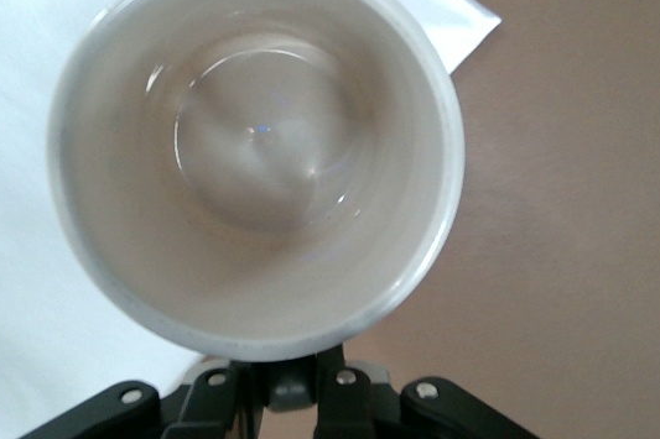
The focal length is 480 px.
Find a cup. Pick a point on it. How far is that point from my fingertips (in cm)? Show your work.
Where the fingertips would meet: at (293, 338), depth ≈ 16.4 cm
Cup: at (256, 155), depth ≈ 18.7 cm
Forward = object depth − fingertip depth = 18.7 − 16.4 = 2.3 cm
Right of the fingertips ≈ -1.6 cm
Down from the fingertips ≈ -6.3 cm
Total distance = √(forward² + right² + down²) = √(2.3² + (-1.6)² + (-6.3)²) = 6.9 cm
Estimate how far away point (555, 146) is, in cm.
24.2
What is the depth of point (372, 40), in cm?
13.8
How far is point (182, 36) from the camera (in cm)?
14.8
